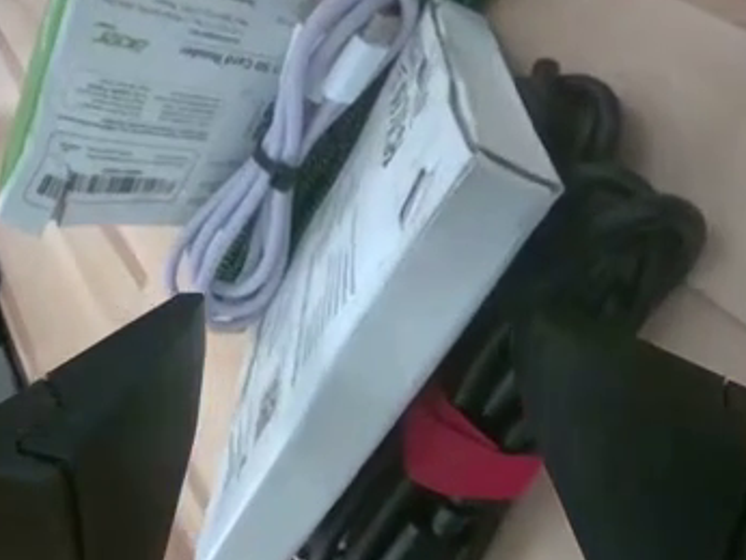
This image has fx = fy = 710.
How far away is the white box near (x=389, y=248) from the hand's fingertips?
Distance is 1.2cm.
